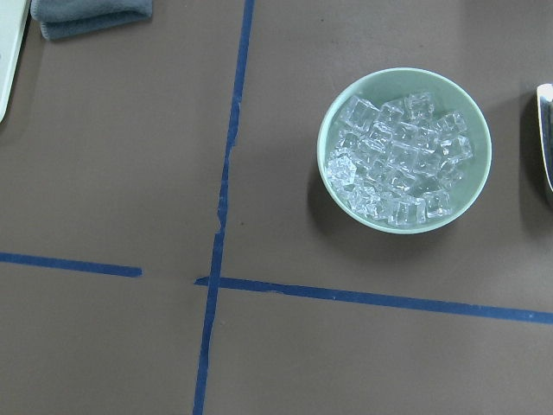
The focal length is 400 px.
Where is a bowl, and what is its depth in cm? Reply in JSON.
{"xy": [381, 86], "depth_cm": 34.2}
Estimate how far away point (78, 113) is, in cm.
41.5
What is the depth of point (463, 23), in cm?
38.6
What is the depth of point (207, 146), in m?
0.397
